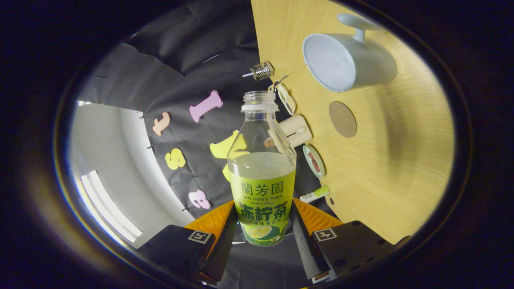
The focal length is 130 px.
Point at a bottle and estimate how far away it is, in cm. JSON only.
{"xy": [261, 161], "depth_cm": 8.8}
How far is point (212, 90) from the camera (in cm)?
81.0
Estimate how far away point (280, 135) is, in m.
0.10
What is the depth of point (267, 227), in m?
0.10
